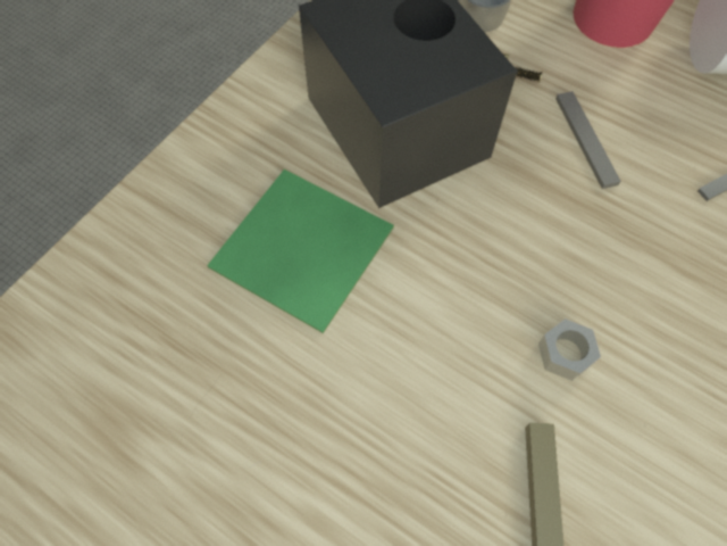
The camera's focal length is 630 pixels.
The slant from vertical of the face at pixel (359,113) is 0°.
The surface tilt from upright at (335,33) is 90°.
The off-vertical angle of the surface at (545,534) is 90°.
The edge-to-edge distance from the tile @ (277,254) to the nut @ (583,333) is 0.10 m.
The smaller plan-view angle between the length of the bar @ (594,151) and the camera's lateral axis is 75°.
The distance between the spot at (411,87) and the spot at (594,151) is 0.14 m.
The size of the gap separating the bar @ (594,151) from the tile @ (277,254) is 0.13 m.
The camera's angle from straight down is 27°.
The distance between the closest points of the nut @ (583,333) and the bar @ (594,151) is 0.10 m.
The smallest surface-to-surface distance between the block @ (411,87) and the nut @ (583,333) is 0.11 m.
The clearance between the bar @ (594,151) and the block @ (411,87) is 0.06 m.
